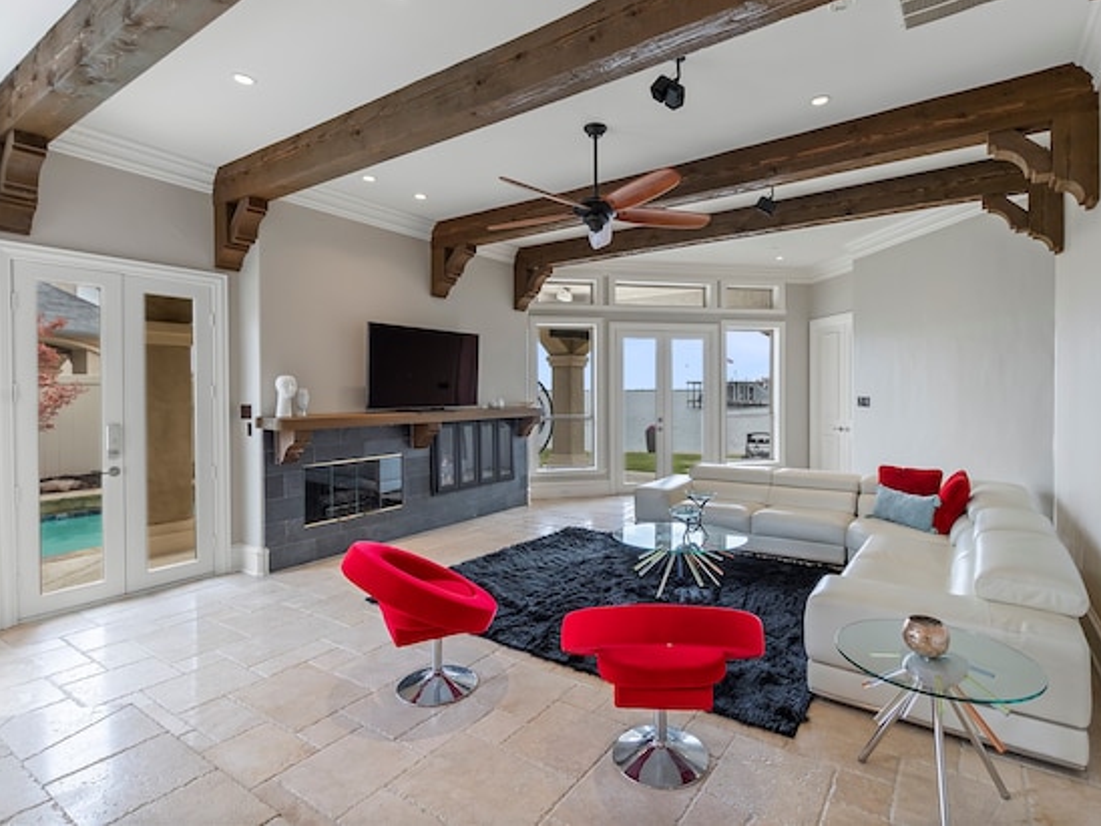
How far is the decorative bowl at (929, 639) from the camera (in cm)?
188.9
